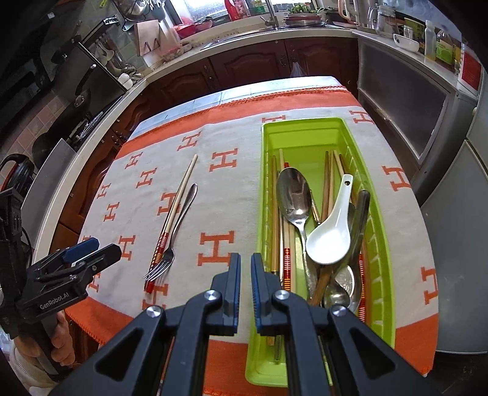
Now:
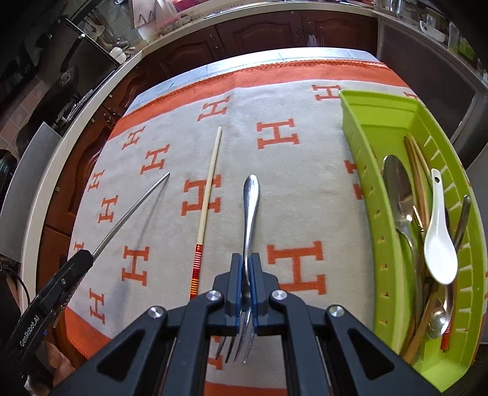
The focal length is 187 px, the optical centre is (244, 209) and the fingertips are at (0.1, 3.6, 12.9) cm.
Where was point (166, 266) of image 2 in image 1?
[144, 247]
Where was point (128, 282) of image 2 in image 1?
[119, 259]
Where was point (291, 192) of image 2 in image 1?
[221, 199]
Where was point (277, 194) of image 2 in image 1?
[213, 201]
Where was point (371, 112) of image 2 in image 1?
[294, 136]
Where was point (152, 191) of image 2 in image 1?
[141, 200]
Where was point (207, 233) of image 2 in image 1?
[170, 226]
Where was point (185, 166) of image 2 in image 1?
[164, 183]
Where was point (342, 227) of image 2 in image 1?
[250, 221]
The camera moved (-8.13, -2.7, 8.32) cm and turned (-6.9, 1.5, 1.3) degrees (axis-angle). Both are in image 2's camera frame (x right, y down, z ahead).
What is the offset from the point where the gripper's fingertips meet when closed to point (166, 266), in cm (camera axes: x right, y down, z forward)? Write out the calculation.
In image 1: (144, 247)
Lens distortion: noticeable, but triangulation still works here
Corrected for the turn = (144, 247) rotated by (6.9, -1.5, -1.3) degrees = (140, 227)
Shift in y = 227 − 266 = -39 px
Pixels from centre = 227 − 209 = 18 px
Depth = (focal length × move down − pixels from centre × move ahead) / shift = (187 × (-2.7) − 18 × 8.32) / (-39) = (-504.9 − 149.76) / (-39) = -654.66 / (-39) = 16.8 cm
Right of the camera ≈ -7.7 cm
Down from the camera ≈ 5.6 cm
From the fingertips = (right, down, depth) − fingertips = (-7.7, 5.6, 16.8) − (0.1, 3.6, 12.9) = (-7.8, 2.0, 3.9) cm
Between the fingers? no
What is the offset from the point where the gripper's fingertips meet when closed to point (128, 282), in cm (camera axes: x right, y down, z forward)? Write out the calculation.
In image 1: (119, 259)
Lens distortion: noticeable, but triangulation still works here
Corrected for the turn = (119, 259) rotated by (6.9, -1.5, -1.3) degrees = (116, 239)
Shift in y = 239 − 282 = -43 px
Pixels from centre = 239 − 209 = 30 px
Depth = (focal length × move down − pixels from centre × move ahead) / shift = (187 × (-2.7) − 30 × 8.32) / (-43) = (-504.9 − 249.6) / (-43) = -754.5 / (-43) = 17.5 cm
Right of the camera ≈ -13.5 cm
Down from the camera ≈ 8.6 cm
From the fingertips = (right, down, depth) − fingertips = (-13.5, 8.6, 17.5) − (0.1, 3.6, 12.9) = (-13.6, 5.0, 4.6) cm
Between the fingers? no
